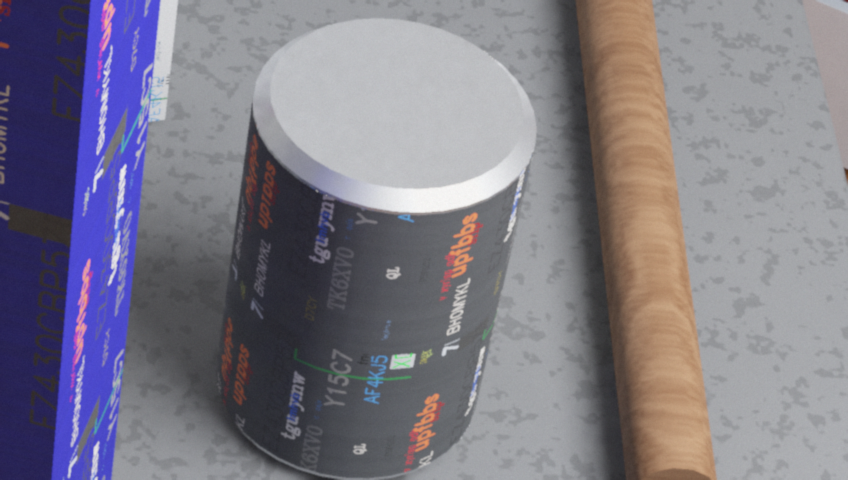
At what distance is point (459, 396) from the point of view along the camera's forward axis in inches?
31.37

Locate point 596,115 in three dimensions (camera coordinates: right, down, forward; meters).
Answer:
(0.053, -0.038, 0.903)

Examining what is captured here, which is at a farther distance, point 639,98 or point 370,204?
point 639,98

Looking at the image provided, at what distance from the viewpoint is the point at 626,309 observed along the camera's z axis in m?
0.840

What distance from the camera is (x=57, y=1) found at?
548 mm

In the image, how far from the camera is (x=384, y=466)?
2.622 feet

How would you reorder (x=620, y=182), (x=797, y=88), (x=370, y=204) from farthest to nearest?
(x=797, y=88) → (x=620, y=182) → (x=370, y=204)

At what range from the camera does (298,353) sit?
77.2cm

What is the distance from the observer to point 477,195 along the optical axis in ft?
2.420

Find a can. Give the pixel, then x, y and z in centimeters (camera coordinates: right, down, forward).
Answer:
(371, 246), at (-1.3, 0.2, 73.9)

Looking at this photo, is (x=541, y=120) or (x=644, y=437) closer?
(x=644, y=437)

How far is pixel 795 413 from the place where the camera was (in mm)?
849

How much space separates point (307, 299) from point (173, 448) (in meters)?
0.074

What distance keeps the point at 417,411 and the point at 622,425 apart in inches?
2.53

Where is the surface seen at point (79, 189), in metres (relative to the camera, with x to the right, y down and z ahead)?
(-0.069, -0.010, 0.583)

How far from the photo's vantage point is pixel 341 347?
0.765 meters

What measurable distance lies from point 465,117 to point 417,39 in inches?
1.25

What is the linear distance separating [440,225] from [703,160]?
0.674ft
